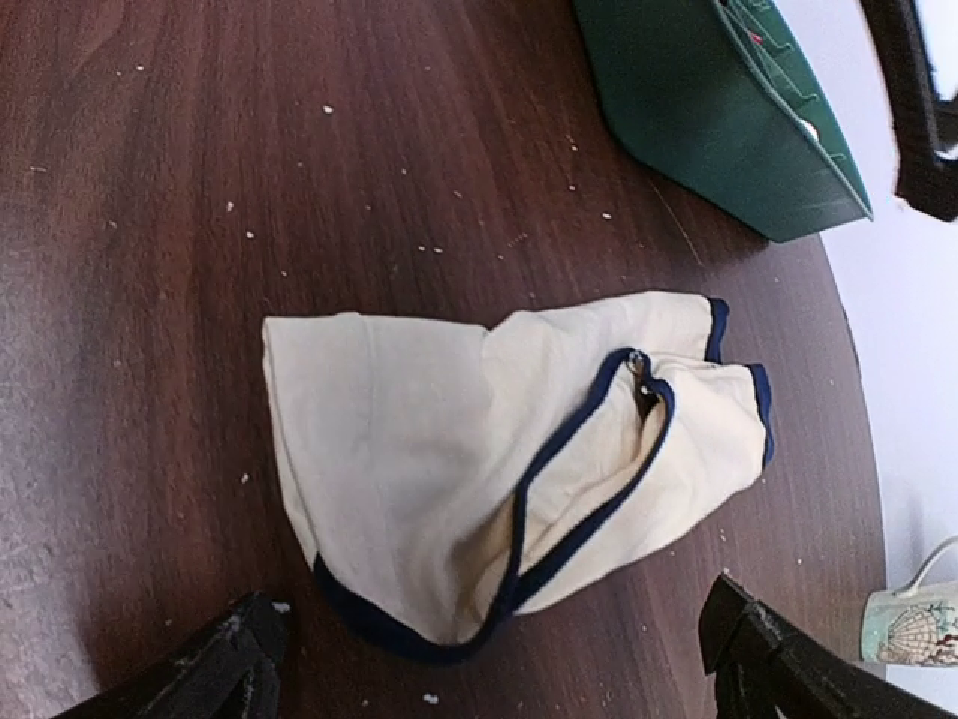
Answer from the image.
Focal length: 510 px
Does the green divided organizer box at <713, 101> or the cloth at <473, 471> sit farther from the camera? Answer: the green divided organizer box
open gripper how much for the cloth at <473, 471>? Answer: 86 mm
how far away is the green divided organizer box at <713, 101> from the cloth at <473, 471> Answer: 181 mm
